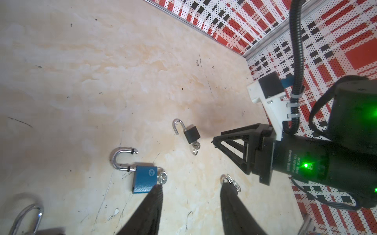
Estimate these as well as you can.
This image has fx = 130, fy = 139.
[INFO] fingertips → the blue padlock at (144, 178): 14.0 cm.
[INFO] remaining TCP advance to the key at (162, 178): 10.0 cm.
